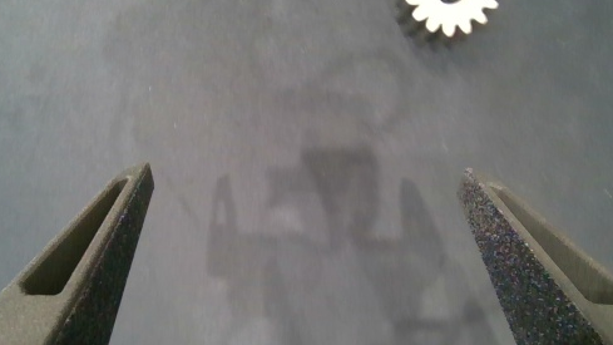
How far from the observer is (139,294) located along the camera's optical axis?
23.1cm

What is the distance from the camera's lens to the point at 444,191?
22.9 centimetres

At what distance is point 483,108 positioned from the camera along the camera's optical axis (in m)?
0.227

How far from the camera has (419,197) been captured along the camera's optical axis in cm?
22.9

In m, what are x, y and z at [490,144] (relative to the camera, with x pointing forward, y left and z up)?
(0.228, -0.098, 0.015)

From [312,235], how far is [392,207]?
4.7cm

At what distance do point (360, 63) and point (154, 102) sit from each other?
11.7 centimetres

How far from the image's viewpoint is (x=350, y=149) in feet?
0.748

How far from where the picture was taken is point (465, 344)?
231 millimetres

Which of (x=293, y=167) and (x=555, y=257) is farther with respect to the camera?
(x=293, y=167)

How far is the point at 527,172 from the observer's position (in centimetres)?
22.8

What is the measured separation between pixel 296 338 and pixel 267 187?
89 millimetres

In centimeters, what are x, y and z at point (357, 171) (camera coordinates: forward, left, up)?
(22.8, -2.8, 0.0)

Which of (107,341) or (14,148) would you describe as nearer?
(107,341)

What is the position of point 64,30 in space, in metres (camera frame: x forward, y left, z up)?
(0.225, 0.139, 0.082)

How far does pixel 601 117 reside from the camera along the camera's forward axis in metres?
0.227

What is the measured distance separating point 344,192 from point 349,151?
0.023 m

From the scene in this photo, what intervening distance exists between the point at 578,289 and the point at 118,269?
103 mm

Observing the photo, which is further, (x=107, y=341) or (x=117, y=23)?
(x=117, y=23)

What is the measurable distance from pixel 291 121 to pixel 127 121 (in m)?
0.094

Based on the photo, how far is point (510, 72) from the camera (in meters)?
0.226
